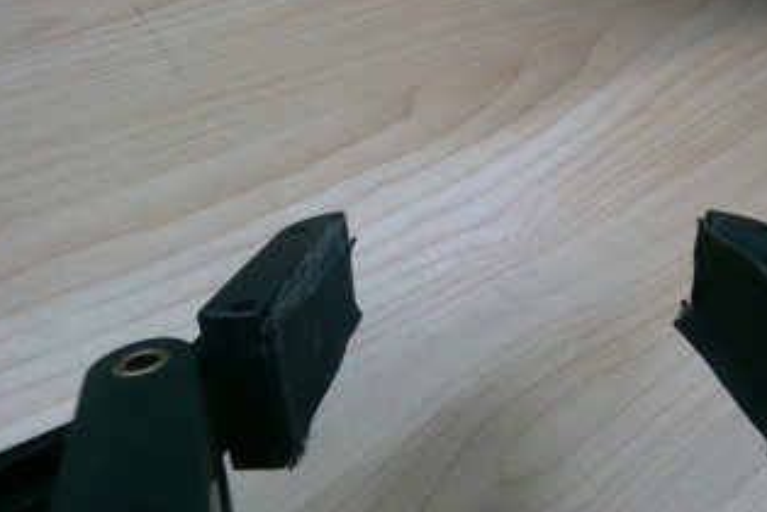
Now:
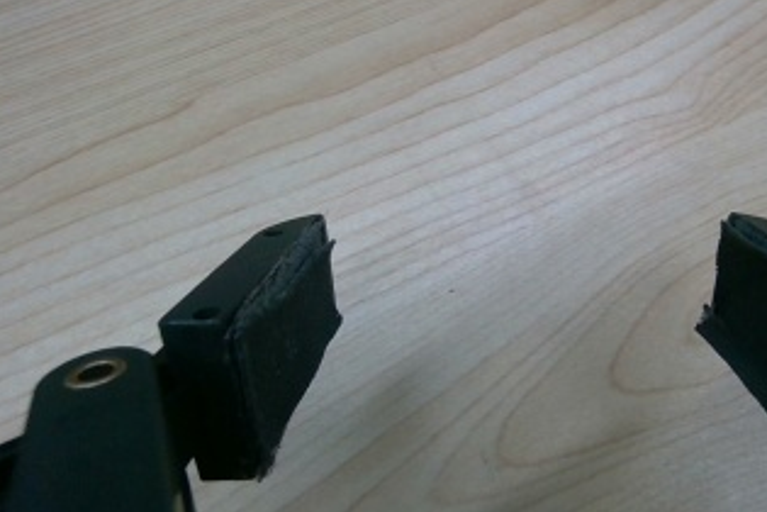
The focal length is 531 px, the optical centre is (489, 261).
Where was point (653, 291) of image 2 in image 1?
[469, 429]
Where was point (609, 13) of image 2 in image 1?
[447, 142]
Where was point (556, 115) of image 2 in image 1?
[387, 246]
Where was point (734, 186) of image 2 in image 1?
[551, 315]
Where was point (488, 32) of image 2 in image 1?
[327, 160]
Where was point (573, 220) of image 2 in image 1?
[395, 357]
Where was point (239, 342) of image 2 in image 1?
on the gripper
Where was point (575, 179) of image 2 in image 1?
[401, 313]
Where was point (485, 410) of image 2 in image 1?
out of view
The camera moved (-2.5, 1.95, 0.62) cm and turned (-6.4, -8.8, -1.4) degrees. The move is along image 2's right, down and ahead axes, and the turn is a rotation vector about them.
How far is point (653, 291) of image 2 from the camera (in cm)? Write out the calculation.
Same point in image 1: (469, 429)
Lens distortion: small
Without the rotation = (469, 429) rotated by (6.4, 8.8, 1.4) degrees = (547, 367)
Shift in x = 547 − 653 = -106 px
Pixels from centre = 547 − 489 = 58 px
Depth = (focal length × move right − pixels from centre × move ahead) ÷ shift = (531 × (-2.5) − 58 × 0.62) ÷ (-106) = (-1327.5 − 35.96) ÷ (-106) = -1363.46 ÷ (-106) = 12.9 cm
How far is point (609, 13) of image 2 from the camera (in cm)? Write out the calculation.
Same point in image 1: (447, 142)
Lens distortion: small
Without the rotation = (447, 142) rotated by (6.4, 8.8, 1.4) degrees = (533, 78)
Shift in x = 533 − 609 = -76 px
Pixels from centre = 533 − 489 = 44 px
Depth = (focal length × move right − pixels from centre × move ahead) ÷ shift = (531 × (-2.5) − 44 × 0.62) ÷ (-76) = (-1327.5 − 27.28) ÷ (-76) = -1354.78 ÷ (-76) = 17.8 cm
